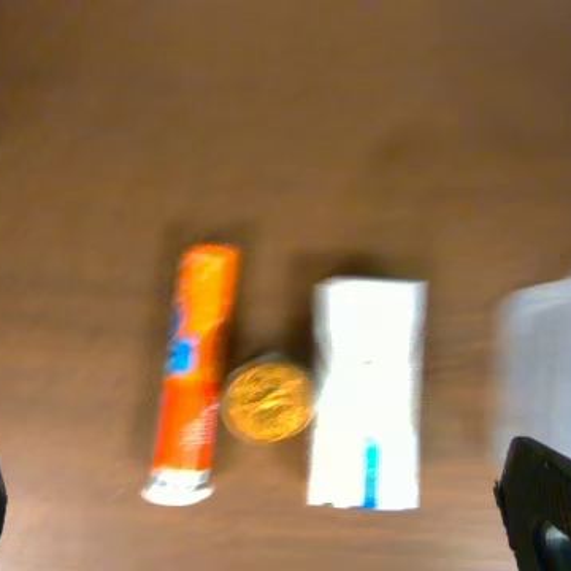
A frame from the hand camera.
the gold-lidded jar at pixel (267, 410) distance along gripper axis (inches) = 5
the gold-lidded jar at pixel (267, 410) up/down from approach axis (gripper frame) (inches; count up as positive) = -4
